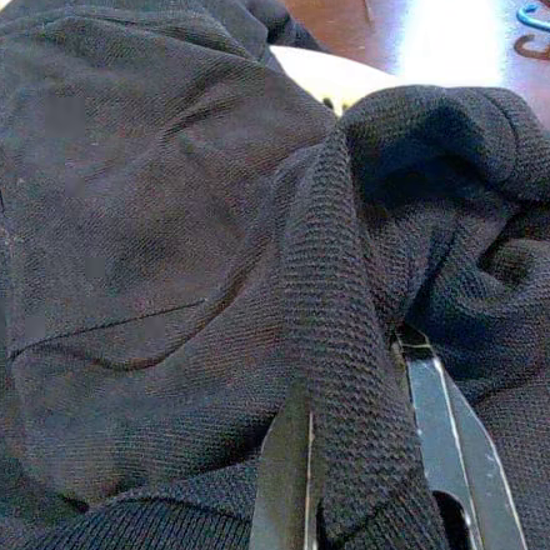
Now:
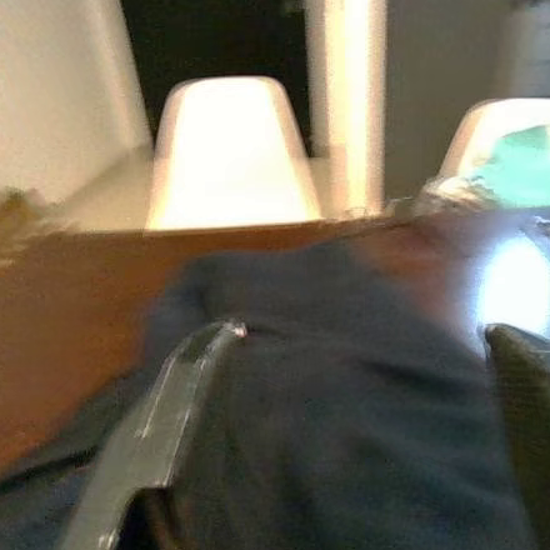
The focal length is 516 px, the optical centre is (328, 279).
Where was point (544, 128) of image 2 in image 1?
out of view
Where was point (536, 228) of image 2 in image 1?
out of view
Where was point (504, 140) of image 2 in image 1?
out of view
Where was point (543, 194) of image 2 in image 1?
out of view
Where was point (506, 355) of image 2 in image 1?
on the gripper
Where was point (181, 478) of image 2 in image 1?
on the gripper
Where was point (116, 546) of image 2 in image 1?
on the gripper
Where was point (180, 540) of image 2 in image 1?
on the gripper
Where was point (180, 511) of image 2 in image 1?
on the gripper
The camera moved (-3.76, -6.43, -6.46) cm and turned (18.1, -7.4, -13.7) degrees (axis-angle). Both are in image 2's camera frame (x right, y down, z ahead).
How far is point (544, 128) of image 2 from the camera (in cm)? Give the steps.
Match in image 1: out of view, so can't triangulate
Depth ≈ 105.0 cm
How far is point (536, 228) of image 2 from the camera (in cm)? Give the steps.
Match in image 1: out of view, so can't triangulate
Depth ≈ 66.7 cm
